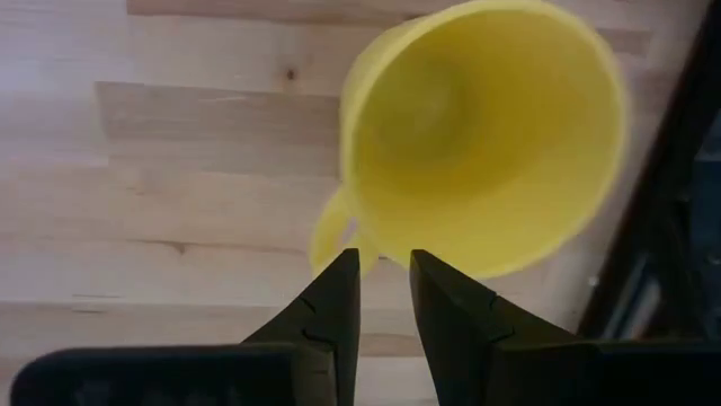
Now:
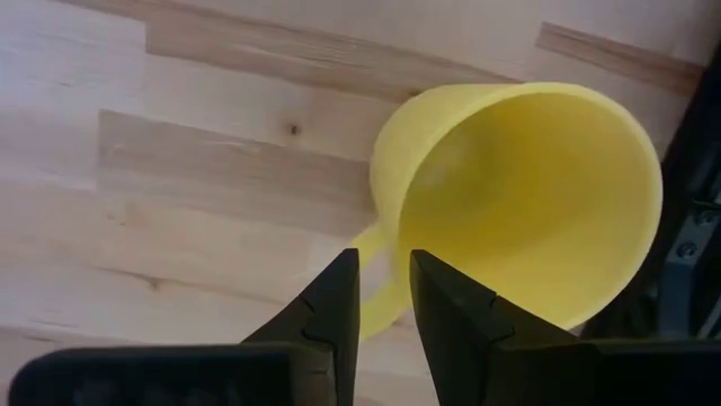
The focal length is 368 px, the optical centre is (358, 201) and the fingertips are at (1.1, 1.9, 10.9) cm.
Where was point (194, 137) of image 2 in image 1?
[193, 96]
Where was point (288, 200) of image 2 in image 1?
[294, 148]
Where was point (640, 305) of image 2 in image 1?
[671, 211]
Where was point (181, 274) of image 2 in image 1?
[202, 236]
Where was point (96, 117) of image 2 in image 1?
[93, 91]
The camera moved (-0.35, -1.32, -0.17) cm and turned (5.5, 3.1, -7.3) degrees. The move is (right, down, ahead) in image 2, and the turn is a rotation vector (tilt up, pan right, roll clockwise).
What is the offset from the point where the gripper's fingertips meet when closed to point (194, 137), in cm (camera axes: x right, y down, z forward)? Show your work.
Same point in image 1: (193, 96)
Lens distortion: small
With the camera's turn undone = (193, 96) rotated by (-5.5, -3.1, 7.3) degrees = (186, 110)
Shift in y = 110 − 137 = -27 px
Pixels from centre = 110 − 201 = -91 px
Depth = (focal length × move down − pixels from centre × move ahead) / shift = (368 × (-1.32) − (-91) × (-0.17)) / (-27) = (-485.76 − 15.47) / (-27) = -501.23 / (-27) = 18.6 cm
Right of the camera = (x − centre x) × depth / focal length = (194 − 358) × 18.6 / 368 = -8.3 cm
Down from the camera = (y − centre y) × depth / focal length = (137 − 201) × 18.6 / 368 = -3.2 cm
Offset = (right, down, depth) − fingertips = (-8.3, -3.2, 18.6) − (1.1, 1.9, 10.9) = (-9.4, -5.1, 7.7) cm
Between the fingers? no
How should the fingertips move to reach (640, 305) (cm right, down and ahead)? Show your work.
Same point in image 1: (671, 211)
Lens distortion: small
With the camera's turn undone = (671, 211) rotated by (-5.5, -3.1, 7.3) degrees = (636, 283)
Shift in y = 283 − 305 = -22 px
Pixels from centre = 283 − 201 = 82 px
Depth = (focal length × move down − pixels from centre × move ahead) / shift = (368 × (-1.32) − 82 × (-0.17)) / (-22) = (-485.76 − (-13.94)) / (-22) = -471.82 / (-22) = 21.4 cm
Right of the camera ≈ 16.6 cm
Down from the camera ≈ 6.1 cm
Offset = (right, down, depth) − fingertips = (16.6, 6.1, 21.4) − (1.1, 1.9, 10.9) = (15.5, 4.2, 10.5) cm
Between the fingers? no
